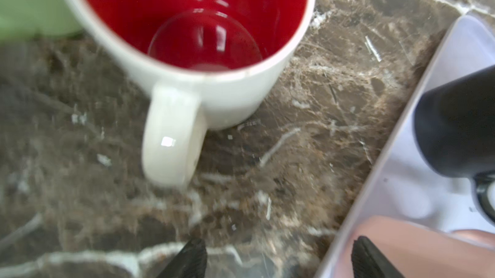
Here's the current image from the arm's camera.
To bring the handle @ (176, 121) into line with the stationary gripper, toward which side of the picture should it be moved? right
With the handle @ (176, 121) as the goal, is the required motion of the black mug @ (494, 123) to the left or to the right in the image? left
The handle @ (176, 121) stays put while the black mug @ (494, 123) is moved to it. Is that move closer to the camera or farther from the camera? closer
